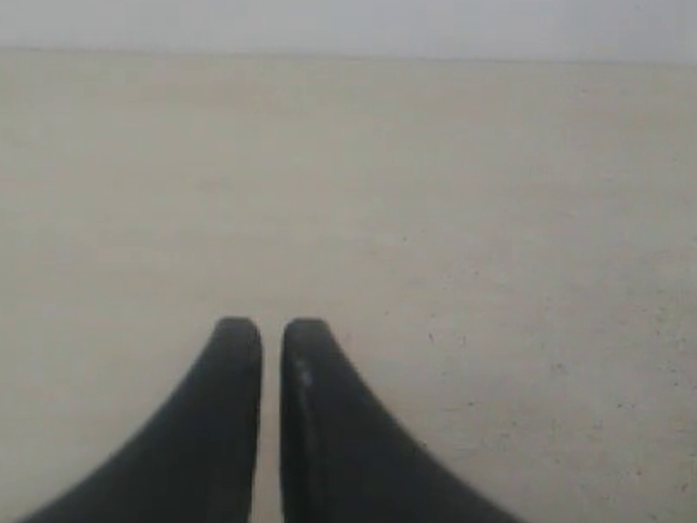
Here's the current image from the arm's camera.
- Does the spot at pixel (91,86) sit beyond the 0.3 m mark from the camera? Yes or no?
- Yes.
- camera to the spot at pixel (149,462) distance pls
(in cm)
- About 8.4 cm.
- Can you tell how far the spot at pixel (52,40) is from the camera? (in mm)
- It's about 645 mm away.
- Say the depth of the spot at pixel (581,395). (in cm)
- Close to 37.1 cm.
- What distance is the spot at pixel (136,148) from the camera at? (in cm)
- About 52.8 cm from the camera.
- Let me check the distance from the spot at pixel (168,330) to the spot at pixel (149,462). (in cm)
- 31.4 cm or so.
